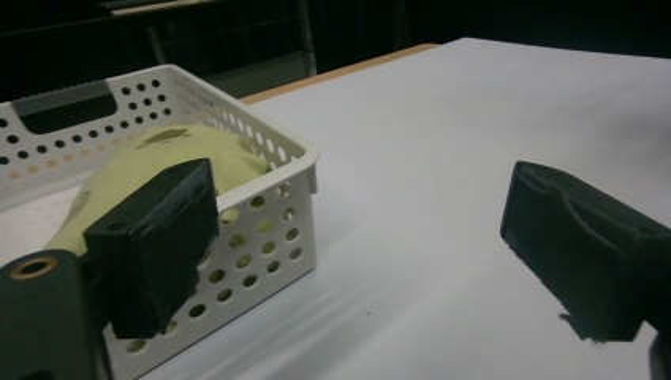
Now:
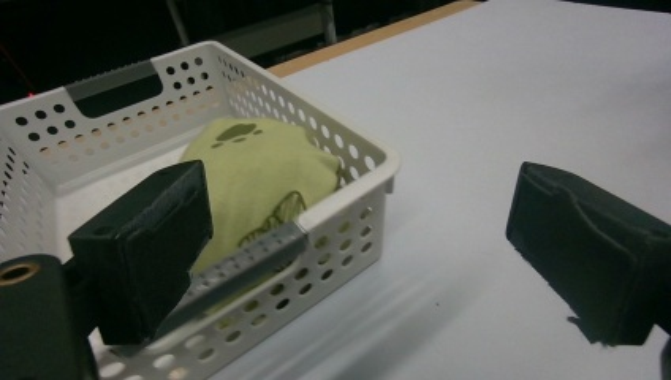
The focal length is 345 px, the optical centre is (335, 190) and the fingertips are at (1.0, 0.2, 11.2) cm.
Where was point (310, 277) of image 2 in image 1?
[230, 282]
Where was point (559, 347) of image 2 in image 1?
[494, 354]
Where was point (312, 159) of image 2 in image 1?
[236, 158]
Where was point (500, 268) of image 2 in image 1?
[439, 277]
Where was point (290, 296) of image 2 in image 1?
[206, 302]
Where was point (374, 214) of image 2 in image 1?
[299, 216]
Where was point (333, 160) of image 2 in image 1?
[260, 162]
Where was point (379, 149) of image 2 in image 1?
[301, 146]
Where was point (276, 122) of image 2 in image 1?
[210, 128]
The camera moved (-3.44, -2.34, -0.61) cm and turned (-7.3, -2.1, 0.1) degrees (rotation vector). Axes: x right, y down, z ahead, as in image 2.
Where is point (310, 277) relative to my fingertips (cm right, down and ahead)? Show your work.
In image 1: (230, 282)
Lens distortion: small
With the camera's turn undone = (230, 282) rotated by (7.3, 2.1, -0.1) degrees = (246, 236)
Disparity in x = 246 - 310 = -64 px
Pixels from centre = 246 - 335 = -89 px
Depth = (focal length × move right - pixels from centre × move ahead) / disparity = (345 × (-3.44) - (-89) × (-0.61)) / (-64) = (-1186.8 - 54.29) / (-64) = -1241.09 / (-64) = 19.4 cm
Right of the camera = (x - centre x) × depth / focal length = (310 - 335) × 19.4 / 345 = -1.4 cm
Down from the camera = (y - centre y) × depth / focal length = (277 - 190) × 19.4 / 345 = 4.9 cm
From the fingertips = (right, down, depth) - fingertips = (-1.4, 4.9, 19.4) - (1.0, 0.2, 11.2) = (-2.4, 4.7, 8.2) cm
Would the fingertips close on that exact spot? no
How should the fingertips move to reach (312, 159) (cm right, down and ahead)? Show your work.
In image 1: (236, 158)
Lens distortion: small
With the camera's turn undone = (236, 158) rotated by (7.3, 2.1, -0.1) degrees = (248, 114)
Disparity in x = 248 - 312 = -64 px
Pixels from centre = 248 - 335 = -87 px
Depth = (focal length × move right - pixels from centre × move ahead) / disparity = (345 × (-3.44) - (-87) × (-0.61)) / (-64) = (-1186.8 - 53.07) / (-64) = -1239.87 / (-64) = 19.4 cm
Right of the camera = (x - centre x) × depth / focal length = (312 - 335) × 19.4 / 345 = -1.3 cm
Down from the camera = (y - centre y) × depth / focal length = (159 - 190) × 19.4 / 345 = -1.7 cm
From the fingertips = (right, down, depth) - fingertips = (-1.3, -1.7, 19.4) - (1.0, 0.2, 11.2) = (-2.3, -1.9, 8.2) cm
Would the fingertips close on that exact spot? no
